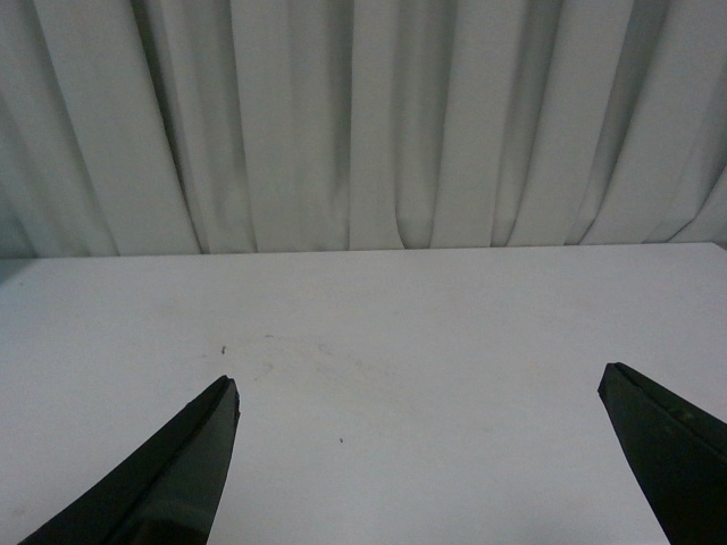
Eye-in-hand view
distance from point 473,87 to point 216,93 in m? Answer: Approximately 0.287 m.
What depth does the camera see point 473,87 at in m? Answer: 0.509 m or so.
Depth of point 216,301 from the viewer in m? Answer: Somewhere near 0.560 m.
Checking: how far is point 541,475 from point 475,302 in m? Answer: I get 0.235 m.
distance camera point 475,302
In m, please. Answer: About 0.562 m.
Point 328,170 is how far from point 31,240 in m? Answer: About 0.422 m, straight-line.
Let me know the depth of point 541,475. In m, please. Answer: The camera is 0.367 m from point 541,475.
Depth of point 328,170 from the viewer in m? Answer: Roughly 0.571 m from the viewpoint.
